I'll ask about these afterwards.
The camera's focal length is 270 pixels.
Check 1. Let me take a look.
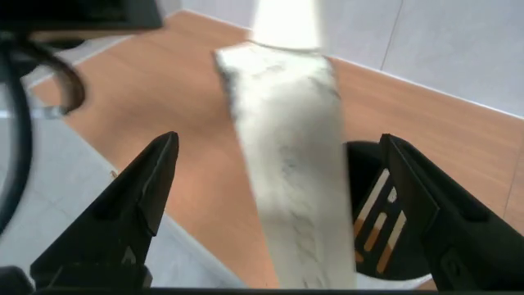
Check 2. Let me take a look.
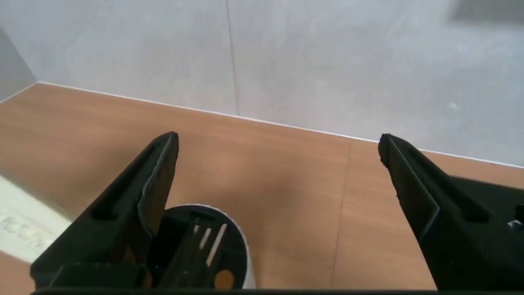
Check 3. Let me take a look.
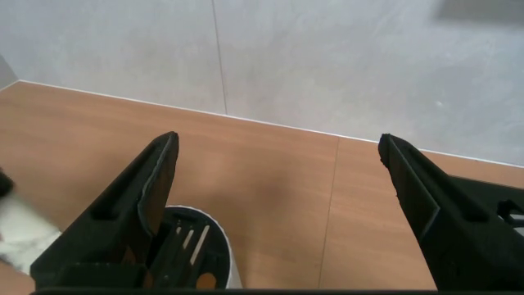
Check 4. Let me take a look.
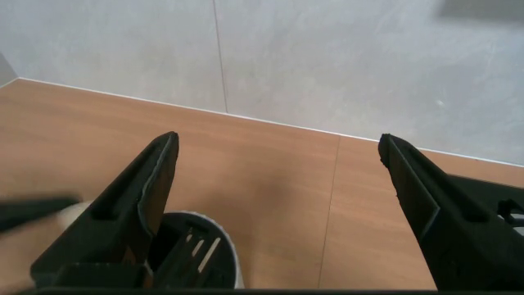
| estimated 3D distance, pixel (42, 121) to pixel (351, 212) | 884 mm. |
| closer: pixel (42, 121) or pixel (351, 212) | Pixel (351, 212). |
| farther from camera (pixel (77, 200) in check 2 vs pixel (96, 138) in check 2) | Pixel (96, 138) in check 2. |
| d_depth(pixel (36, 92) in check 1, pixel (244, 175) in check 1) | 258 mm. |
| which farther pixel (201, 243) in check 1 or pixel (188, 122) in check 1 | Pixel (188, 122) in check 1. |
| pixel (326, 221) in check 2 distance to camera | 491 mm. |
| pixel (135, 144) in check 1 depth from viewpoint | 581 mm. |
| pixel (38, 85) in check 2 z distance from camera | 911 mm. |
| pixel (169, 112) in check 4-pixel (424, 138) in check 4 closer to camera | Pixel (424, 138) in check 4. |
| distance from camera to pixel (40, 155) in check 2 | 694 mm. |
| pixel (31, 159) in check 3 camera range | 662 mm. |
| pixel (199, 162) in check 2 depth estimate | 632 mm. |
